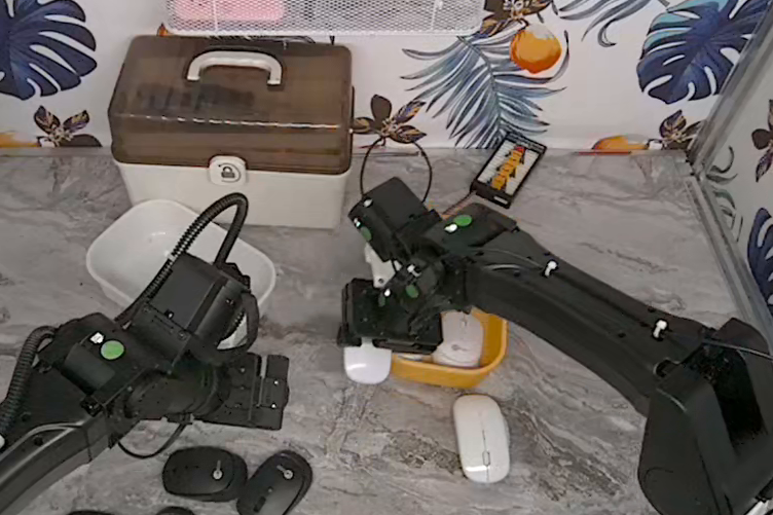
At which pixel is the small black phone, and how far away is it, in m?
(510, 167), 1.199 m
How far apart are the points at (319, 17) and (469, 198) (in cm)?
39.9
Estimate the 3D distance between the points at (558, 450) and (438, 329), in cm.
25.5
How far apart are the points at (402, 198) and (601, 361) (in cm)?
25.0
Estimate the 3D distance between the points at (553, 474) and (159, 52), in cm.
74.7
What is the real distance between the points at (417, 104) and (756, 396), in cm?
76.9
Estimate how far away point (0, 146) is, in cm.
126.2
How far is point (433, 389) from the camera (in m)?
0.973
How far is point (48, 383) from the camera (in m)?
0.512
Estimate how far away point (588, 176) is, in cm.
121.0
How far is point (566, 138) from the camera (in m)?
1.249
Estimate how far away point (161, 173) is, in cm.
102.2
